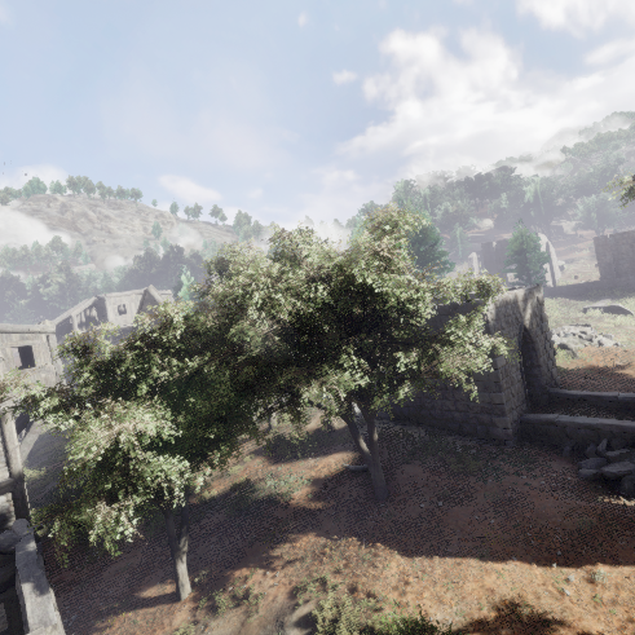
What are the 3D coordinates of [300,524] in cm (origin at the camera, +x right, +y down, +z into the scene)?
(-50, 610, 1282)

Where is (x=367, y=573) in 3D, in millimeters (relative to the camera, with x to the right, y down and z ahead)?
(1159, 5845, 10001)

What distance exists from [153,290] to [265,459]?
1517 centimetres

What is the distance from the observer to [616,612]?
8.22 meters

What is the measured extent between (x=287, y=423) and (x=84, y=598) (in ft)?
33.7

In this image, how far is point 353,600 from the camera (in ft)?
31.0

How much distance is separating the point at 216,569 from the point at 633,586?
984cm

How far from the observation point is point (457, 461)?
13.9 metres

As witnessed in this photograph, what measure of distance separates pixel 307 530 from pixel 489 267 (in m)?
41.9

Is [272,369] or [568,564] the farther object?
[272,369]

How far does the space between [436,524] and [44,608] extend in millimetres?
8651

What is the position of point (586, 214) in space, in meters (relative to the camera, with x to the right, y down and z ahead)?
(42.16, -16.38, 63.88)

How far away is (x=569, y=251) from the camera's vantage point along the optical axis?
64.9m

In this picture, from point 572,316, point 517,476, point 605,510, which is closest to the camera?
point 605,510

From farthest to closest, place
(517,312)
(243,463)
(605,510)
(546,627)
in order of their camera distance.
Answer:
(243,463), (517,312), (605,510), (546,627)

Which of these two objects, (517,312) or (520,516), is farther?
(517,312)

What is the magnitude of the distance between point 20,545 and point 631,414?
19.8 metres

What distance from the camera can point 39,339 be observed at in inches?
714

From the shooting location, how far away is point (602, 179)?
241 ft

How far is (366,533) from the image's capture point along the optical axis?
37.4 feet

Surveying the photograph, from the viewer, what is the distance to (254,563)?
11714 mm

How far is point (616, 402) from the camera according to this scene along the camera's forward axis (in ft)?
53.2

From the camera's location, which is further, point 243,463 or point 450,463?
point 243,463
